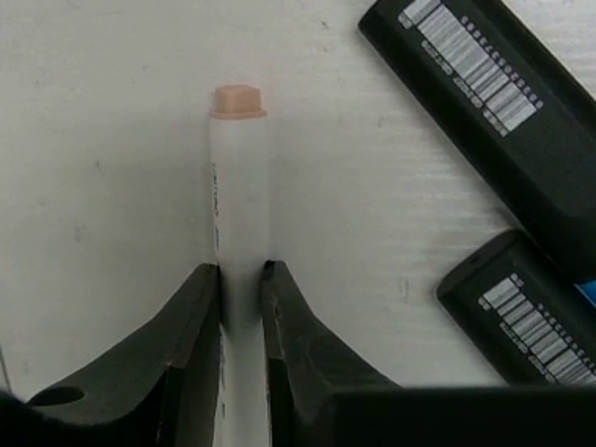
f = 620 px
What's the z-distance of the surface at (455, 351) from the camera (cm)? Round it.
15 cm.

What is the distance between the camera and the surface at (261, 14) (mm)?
137 mm.

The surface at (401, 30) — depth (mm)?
125 mm.

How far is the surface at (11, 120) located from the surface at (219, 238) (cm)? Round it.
6 cm.

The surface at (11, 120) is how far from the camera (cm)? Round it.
15 cm.

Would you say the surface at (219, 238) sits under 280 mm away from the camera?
Yes.

